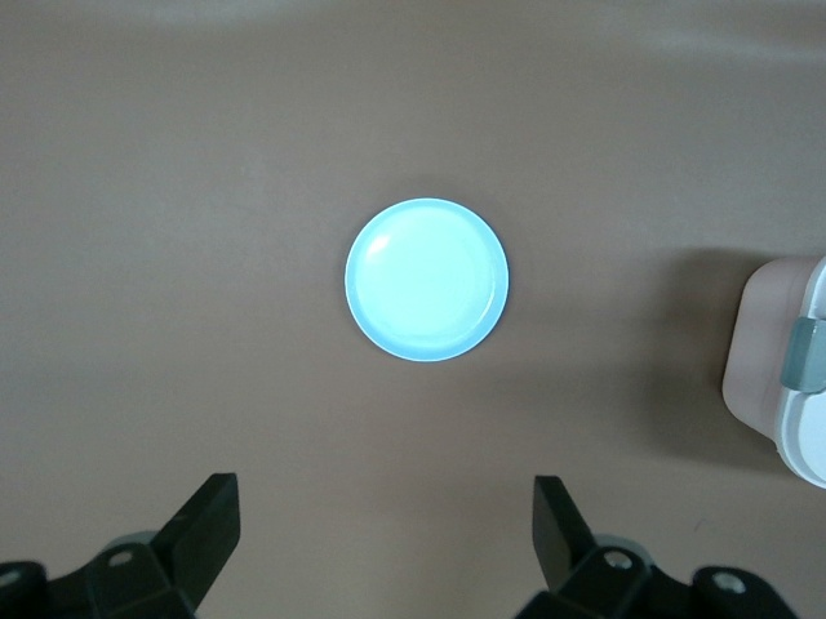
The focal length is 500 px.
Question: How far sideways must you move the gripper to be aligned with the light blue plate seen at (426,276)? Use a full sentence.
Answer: Laterally, the light blue plate seen at (426,276) lies away from the gripper tips by 2.1 centimeters right.

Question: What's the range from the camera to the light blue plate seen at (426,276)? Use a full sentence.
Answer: The light blue plate seen at (426,276) sits 58.4 centimeters from the camera.

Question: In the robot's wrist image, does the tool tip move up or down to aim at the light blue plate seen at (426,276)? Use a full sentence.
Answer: To aim directly at the light blue plate seen at (426,276), the end effector must shift, in its own camera frame, up.

